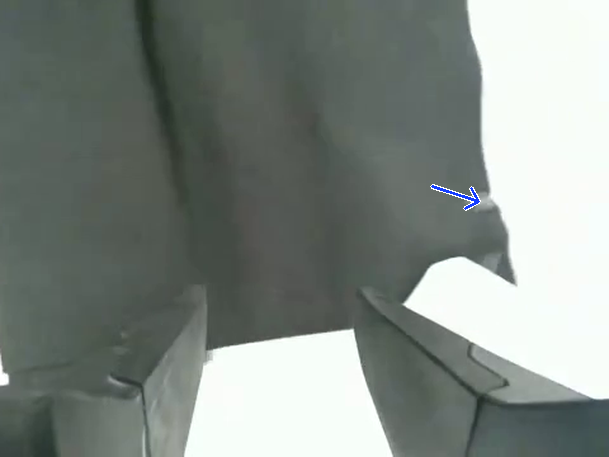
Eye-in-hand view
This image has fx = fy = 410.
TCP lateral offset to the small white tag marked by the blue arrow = 7.2 cm to the right
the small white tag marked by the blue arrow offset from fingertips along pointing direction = 4.4 cm
